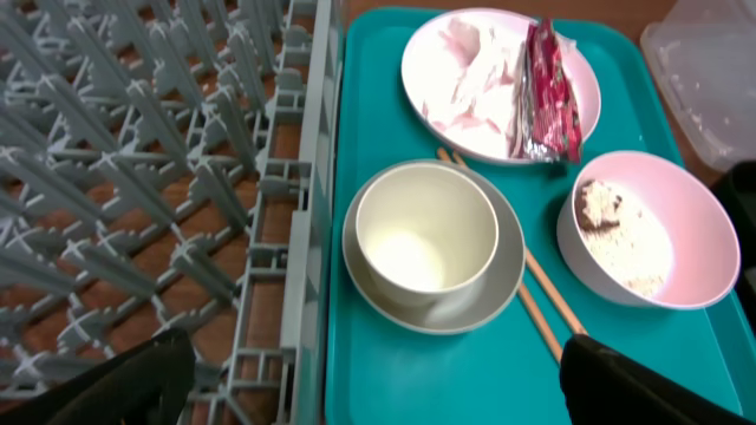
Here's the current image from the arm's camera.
- how far till the fingertips are even with the small white cup
- around 0.120 m
- Which direction and how far sideways to align the fingertips with the teal tray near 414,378?
- right 0.024 m
- Estimate the left/right move needed to align the gripper with the pink bowl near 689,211.
- right 0.237 m
- Side offset from my fingertips to the plate near 453,316?
- right 0.045 m
- How much do the fingers need to go left or right to get in line with the small white cup?
- right 0.027 m
- How far ahead of your fingertips is the plate near 453,316, counting only the way the gripper faces?
- around 0.110 m
- Determine the vertical component, in the gripper camera image, of the teal tray's offset from the gripper's pointing line.
- down 0.138 m
